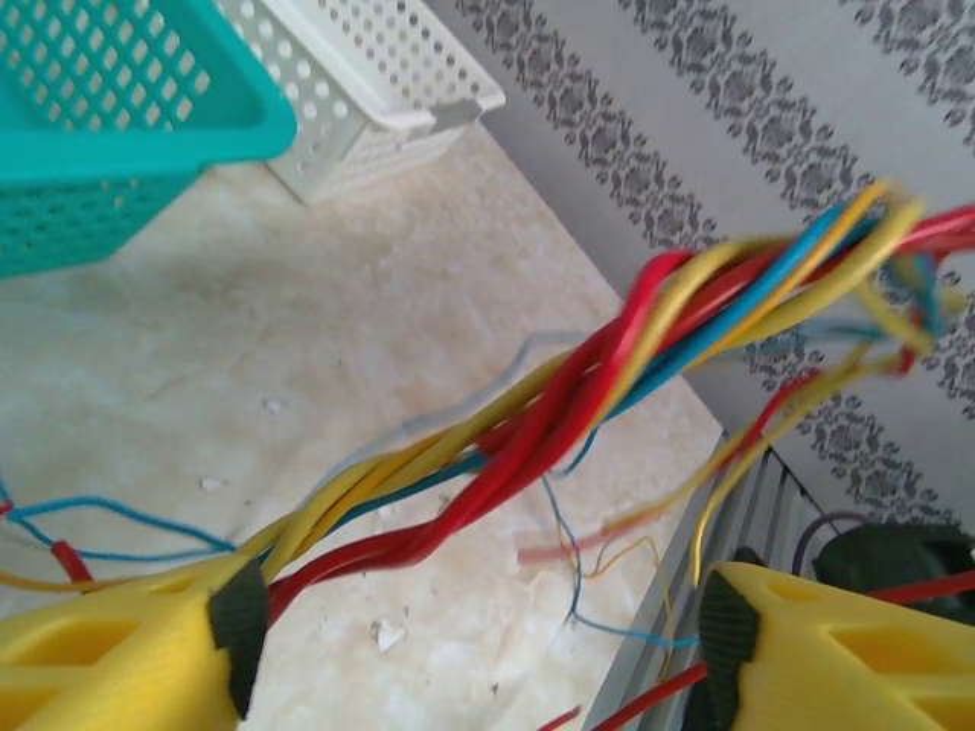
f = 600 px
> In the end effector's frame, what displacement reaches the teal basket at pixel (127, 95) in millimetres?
left by 151 millimeters, up by 67 millimeters and forward by 207 millimeters
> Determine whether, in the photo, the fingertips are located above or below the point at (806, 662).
above
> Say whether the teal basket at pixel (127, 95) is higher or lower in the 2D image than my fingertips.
higher
